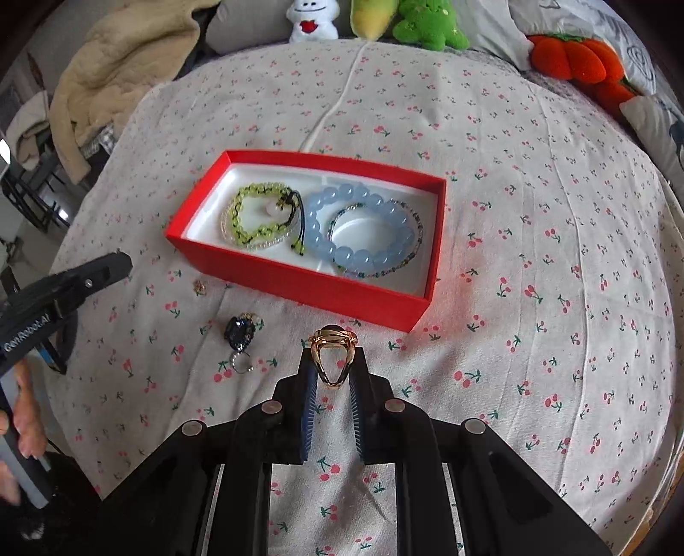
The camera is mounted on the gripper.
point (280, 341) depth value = 18 centimeters
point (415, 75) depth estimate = 27 centimeters
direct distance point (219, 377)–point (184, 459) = 13 centimeters
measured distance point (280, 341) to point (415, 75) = 38 centimeters
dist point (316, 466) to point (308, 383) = 9 centimeters
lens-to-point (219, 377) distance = 17 centimeters
